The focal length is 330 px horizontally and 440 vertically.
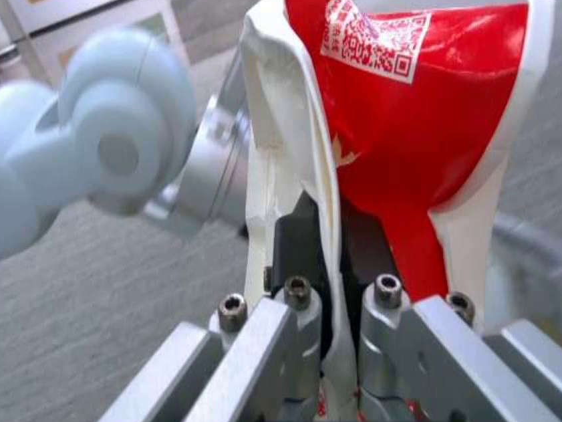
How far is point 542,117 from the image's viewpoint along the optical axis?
0.980m

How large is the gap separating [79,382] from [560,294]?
3.625ft

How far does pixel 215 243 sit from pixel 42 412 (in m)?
0.524

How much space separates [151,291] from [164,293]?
50 millimetres

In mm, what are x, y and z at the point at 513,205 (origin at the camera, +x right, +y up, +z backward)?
(590, 10, -796)

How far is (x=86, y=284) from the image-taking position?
3.497 feet

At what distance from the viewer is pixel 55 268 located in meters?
1.169

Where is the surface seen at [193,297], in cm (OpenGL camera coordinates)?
(-24.3, -18.0, -91.3)

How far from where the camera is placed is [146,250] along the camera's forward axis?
1104 mm

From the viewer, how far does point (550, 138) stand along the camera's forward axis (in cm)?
91.4

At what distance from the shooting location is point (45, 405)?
815 mm

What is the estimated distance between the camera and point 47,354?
3.014 feet

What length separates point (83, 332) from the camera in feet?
3.082

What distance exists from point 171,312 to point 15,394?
413mm

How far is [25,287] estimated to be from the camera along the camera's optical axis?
3.738 feet

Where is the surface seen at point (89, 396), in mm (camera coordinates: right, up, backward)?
(-465, -337, -800)
